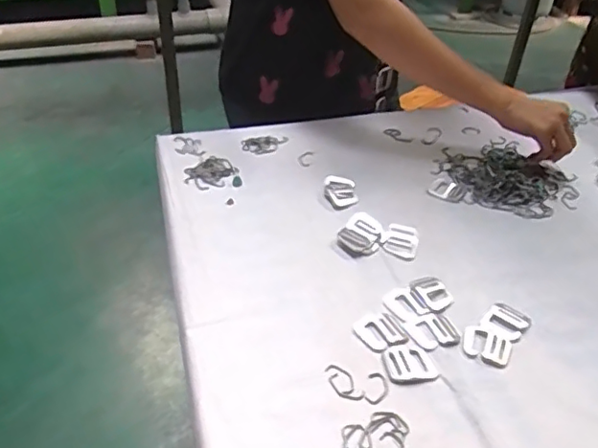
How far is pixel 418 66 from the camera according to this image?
848mm

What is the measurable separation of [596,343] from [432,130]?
46.1 cm

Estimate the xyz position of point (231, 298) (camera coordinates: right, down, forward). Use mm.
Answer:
(-72, 79, 614)

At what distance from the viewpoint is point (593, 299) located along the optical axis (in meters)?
0.64

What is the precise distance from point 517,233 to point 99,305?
1.33m

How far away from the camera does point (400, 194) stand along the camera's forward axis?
0.78m

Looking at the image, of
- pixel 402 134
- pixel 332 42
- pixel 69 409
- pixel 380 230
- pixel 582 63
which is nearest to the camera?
pixel 380 230

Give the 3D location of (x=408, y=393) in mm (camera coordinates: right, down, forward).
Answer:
(101, 156, 530)

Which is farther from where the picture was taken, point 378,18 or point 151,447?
point 151,447

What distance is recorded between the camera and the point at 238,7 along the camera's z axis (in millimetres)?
1041

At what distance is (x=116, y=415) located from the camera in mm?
1430

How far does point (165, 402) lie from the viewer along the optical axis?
1.44 meters

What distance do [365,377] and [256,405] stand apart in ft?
0.35

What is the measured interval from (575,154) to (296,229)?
0.48 meters

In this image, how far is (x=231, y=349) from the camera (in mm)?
559

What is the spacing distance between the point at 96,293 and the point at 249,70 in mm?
1002

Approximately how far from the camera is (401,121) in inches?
38.07

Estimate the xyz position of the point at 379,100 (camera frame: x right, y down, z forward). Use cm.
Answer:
(14.9, -22.9, 106.1)

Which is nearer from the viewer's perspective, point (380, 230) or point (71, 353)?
point (380, 230)

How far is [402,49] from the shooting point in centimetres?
83.4

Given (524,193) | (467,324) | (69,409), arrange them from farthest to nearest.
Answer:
1. (69,409)
2. (524,193)
3. (467,324)

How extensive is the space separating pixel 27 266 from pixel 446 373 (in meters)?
1.67

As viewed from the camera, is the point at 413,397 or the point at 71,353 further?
the point at 71,353
